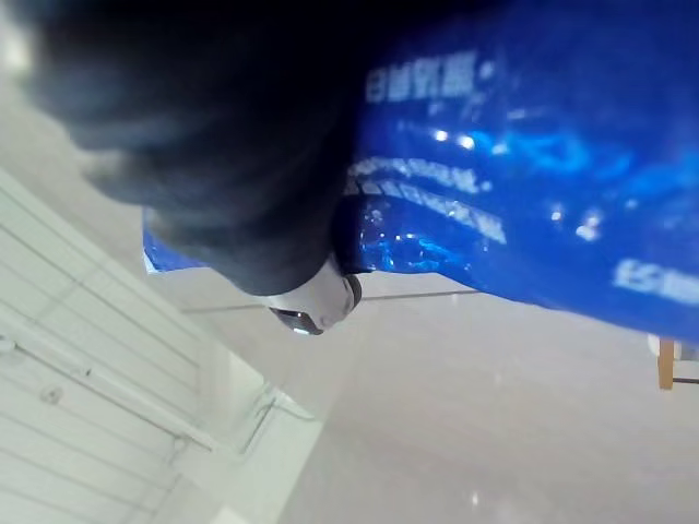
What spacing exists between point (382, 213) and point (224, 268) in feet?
0.130

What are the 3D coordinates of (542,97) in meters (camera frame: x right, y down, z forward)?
(0.029, -0.025, 0.047)

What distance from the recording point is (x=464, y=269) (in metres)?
0.074

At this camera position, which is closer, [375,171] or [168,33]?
[168,33]

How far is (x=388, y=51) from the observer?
5.8 cm

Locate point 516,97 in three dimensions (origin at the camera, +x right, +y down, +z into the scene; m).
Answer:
(0.026, -0.026, 0.049)

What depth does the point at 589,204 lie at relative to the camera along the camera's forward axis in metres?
0.049

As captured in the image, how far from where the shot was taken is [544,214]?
0.053 m

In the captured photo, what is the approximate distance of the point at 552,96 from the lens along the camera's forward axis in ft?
0.151

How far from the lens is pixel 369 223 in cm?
8.3

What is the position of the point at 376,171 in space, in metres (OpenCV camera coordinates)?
(0.008, -0.022, 0.073)

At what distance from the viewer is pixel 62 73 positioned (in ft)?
0.132

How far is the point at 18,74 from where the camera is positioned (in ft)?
0.134

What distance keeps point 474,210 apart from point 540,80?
23mm

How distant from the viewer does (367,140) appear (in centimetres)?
6.9

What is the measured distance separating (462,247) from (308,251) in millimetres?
34

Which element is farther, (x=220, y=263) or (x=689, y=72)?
(x=220, y=263)

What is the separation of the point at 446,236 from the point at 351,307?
0.142 ft

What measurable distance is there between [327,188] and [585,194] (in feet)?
0.151

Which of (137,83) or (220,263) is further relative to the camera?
(220,263)
